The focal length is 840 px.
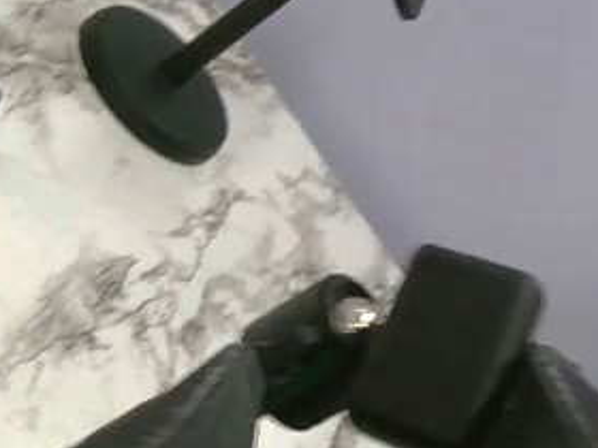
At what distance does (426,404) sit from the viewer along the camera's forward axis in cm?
13.6

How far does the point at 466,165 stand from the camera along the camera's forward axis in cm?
71.9

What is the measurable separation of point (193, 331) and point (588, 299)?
1.322 ft

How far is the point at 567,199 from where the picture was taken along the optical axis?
699 mm

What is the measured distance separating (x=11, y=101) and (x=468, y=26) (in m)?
0.380

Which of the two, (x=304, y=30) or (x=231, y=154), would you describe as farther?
(x=304, y=30)

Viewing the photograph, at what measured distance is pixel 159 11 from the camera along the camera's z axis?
630 millimetres

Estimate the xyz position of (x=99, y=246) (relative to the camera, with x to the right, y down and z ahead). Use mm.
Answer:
(-100, 12, 445)

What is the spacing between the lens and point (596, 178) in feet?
2.248

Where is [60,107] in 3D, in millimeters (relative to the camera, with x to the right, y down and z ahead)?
(-128, -63, 483)

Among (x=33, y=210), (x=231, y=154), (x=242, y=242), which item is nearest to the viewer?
(x=33, y=210)

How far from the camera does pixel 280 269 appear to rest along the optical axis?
577 millimetres

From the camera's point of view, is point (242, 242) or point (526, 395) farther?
point (242, 242)

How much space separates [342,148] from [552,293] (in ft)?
0.749

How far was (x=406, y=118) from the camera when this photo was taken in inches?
28.53

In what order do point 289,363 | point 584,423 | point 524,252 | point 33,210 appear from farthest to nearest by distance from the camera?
point 524,252
point 33,210
point 289,363
point 584,423

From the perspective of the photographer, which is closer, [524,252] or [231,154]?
[231,154]

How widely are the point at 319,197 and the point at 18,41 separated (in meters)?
0.271

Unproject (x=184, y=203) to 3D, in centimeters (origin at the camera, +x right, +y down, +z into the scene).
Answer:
(-6.8, -1.2, 52.6)

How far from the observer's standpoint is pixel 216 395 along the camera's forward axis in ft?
0.386

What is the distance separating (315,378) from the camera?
0.490 feet

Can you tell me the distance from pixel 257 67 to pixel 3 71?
0.943 feet
